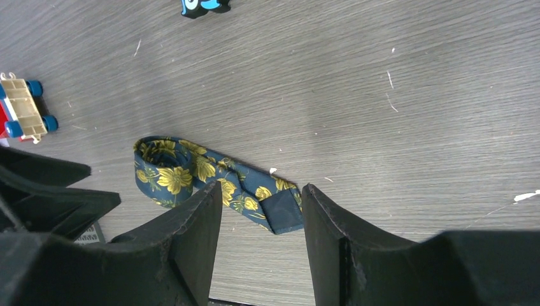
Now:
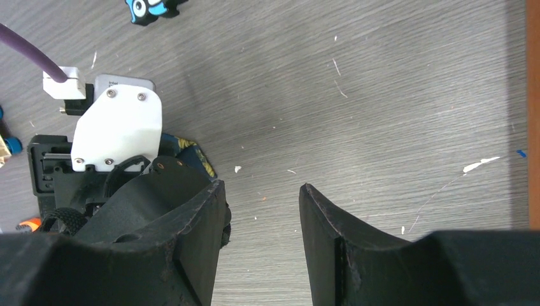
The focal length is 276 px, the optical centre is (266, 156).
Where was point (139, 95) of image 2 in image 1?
moved
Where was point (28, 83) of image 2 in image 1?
[70, 64]
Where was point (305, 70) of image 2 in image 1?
[357, 79]
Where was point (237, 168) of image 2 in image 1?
[272, 170]
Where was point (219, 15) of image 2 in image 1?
[272, 15]
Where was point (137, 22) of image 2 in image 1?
[186, 14]
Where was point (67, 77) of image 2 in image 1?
moved
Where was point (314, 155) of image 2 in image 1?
[355, 165]
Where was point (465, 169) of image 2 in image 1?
[516, 198]
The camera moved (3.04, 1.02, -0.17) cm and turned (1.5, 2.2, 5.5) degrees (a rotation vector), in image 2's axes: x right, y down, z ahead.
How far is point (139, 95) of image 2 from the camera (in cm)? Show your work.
In image 1: it moved, so can't triangulate
Estimated depth ≈ 19.7 cm
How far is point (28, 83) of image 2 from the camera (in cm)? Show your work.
In image 1: (70, 64)
Lens distortion: small
With the camera's turn undone = (70, 64) rotated by (-1.5, -2.2, -5.5) degrees = (47, 89)
Disparity in x = 47 − 28 = 19 px
Pixels from centre = 47 − 266 = -219 px
Depth = (focal length × move right − pixels from centre × move ahead) / disparity = (276 × 3.04 − (-219) × (-0.17)) / 19 = (839.04 − 37.23) / 19 = 801.81 / 19 = 42.2 cm
